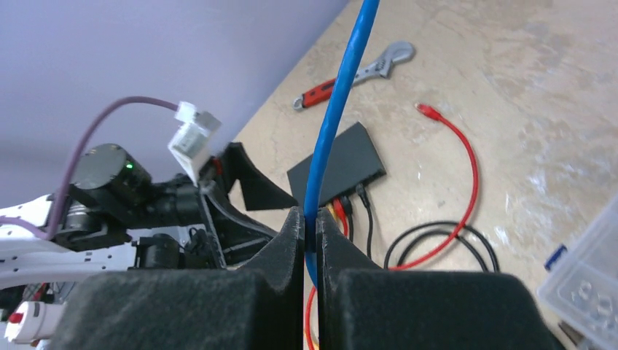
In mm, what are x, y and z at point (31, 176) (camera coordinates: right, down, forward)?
(-591, -5, 653)

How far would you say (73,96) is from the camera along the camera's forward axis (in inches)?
23.62

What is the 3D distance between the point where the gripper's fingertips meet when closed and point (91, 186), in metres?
0.27

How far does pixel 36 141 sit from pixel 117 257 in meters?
0.32

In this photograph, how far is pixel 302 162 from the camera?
1.826 ft

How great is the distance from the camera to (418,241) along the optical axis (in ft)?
1.34

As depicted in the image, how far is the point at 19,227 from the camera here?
1.183ft

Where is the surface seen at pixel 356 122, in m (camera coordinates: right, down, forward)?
(0.071, -0.099, 0.548)

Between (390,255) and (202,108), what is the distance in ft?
1.79

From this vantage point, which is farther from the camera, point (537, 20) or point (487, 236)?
point (537, 20)

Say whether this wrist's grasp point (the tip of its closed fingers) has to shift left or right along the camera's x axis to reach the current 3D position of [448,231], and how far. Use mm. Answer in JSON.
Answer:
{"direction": "right", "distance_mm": 166}

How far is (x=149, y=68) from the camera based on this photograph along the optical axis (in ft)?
2.07

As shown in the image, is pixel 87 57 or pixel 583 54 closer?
pixel 583 54

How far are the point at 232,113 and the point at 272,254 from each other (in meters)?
0.74

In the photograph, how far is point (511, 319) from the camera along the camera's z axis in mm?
31

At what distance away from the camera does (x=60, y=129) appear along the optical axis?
62.4 centimetres

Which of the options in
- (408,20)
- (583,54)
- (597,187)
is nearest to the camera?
(597,187)

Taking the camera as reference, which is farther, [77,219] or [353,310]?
[77,219]

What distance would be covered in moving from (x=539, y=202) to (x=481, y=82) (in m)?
0.18

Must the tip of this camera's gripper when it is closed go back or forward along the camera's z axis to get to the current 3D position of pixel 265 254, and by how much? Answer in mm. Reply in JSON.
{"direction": "back", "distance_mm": 59}

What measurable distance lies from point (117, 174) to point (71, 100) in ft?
1.40

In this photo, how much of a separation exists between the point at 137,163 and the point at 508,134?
43.6cm

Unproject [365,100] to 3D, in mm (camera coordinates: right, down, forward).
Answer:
(88, -137, 552)

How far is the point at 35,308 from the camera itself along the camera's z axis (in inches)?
28.59

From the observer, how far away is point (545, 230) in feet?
1.09

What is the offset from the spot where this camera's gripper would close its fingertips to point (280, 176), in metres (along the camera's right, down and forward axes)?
(-0.064, -0.032, 0.467)

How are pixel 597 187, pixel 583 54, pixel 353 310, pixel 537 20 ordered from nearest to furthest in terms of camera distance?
pixel 353 310
pixel 597 187
pixel 583 54
pixel 537 20
